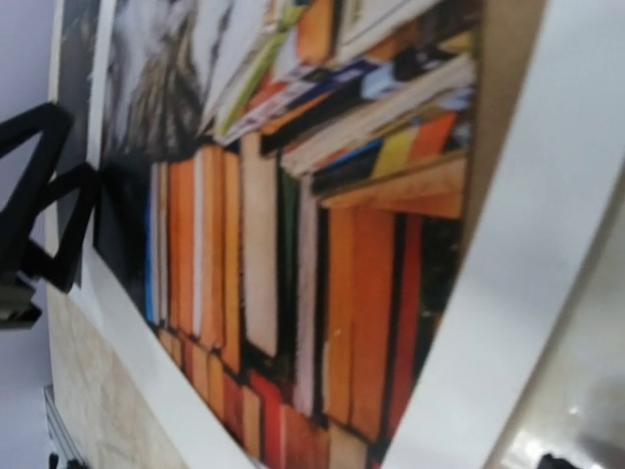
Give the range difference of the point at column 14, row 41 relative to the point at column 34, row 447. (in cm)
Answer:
-17.1cm
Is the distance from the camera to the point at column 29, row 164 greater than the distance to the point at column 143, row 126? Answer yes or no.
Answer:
no
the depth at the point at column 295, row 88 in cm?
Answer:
15.6cm
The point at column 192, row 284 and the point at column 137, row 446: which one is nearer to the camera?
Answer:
the point at column 192, row 284
